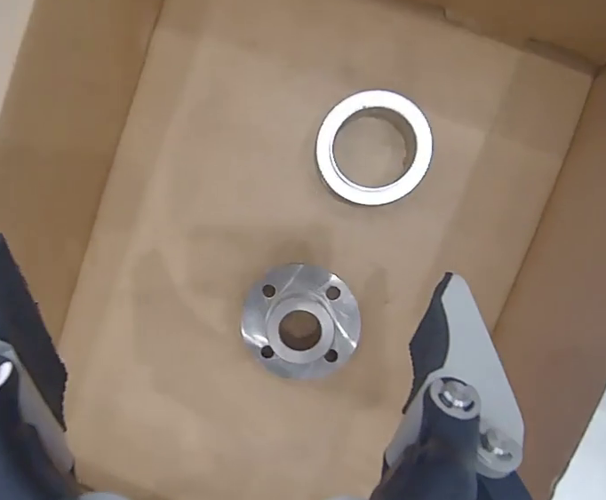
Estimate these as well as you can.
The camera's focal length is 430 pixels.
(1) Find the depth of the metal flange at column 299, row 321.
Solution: 209 mm.
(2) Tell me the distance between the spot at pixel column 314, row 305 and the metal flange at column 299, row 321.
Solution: 13 mm.
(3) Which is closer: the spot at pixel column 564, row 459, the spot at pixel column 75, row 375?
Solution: The spot at pixel column 564, row 459.
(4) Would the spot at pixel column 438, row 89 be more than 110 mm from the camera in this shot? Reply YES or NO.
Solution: YES.
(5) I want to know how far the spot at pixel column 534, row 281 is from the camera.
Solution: 198 mm.
